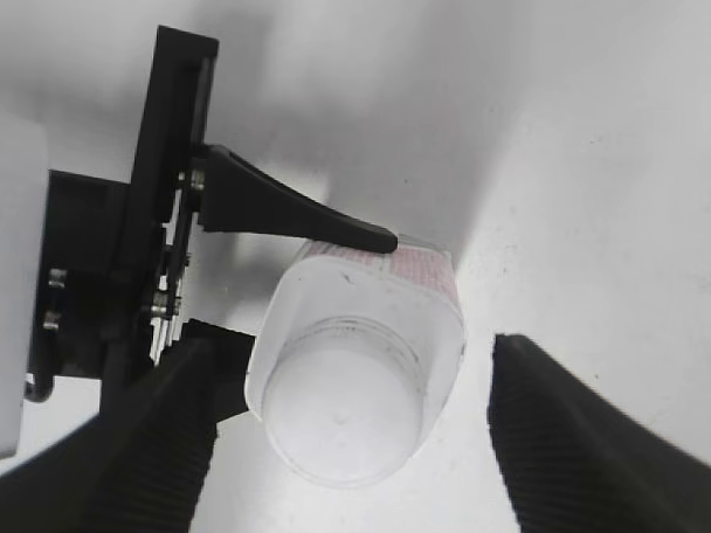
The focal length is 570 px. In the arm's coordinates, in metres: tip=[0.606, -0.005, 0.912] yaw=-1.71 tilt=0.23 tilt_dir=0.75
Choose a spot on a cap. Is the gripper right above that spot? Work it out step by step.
Cap: pixel (346, 402)
Where the gripper would land: (363, 352)
Offset right in the image ≈ -0.003 m
Offset up in the image ≈ -0.010 m
Image right, in the arm's axes = (cos(yaw), sin(yaw)) = (cos(-1.71), sin(-1.71)) = (-0.139, -0.990)
Image up, in the arm's axes = (-sin(yaw), cos(yaw)) = (0.990, -0.139)
Move = offset right × image right + offset up × image up = -0.003 × (-0.139, -0.990) + (-0.010) × (0.990, -0.139) = (-0.009, 0.004) m
Goal = tip + move = (0.606, -0.005) + (-0.009, 0.004) = (0.597, -0.001) m
Length of the move = √((-0.009)² + 0.004²) = 0.010 m
Lined up (within 0.02 m)? 0.010 < 0.02, so yes
